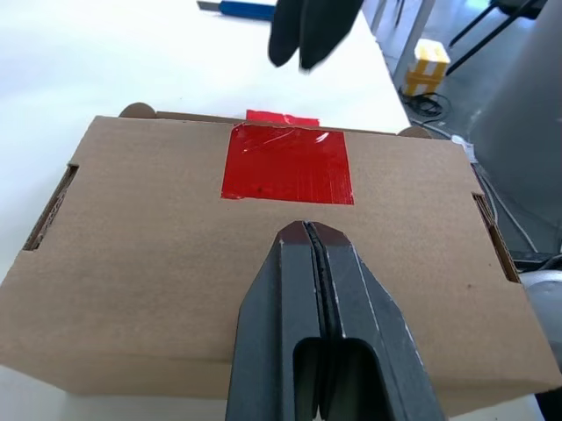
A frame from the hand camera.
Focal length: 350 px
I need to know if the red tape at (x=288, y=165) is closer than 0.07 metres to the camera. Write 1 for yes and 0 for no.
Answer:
0
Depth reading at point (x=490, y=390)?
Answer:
Roughly 0.092 metres.
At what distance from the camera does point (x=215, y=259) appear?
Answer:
Roughly 0.101 metres.
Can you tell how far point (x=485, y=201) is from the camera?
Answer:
Roughly 0.122 metres.
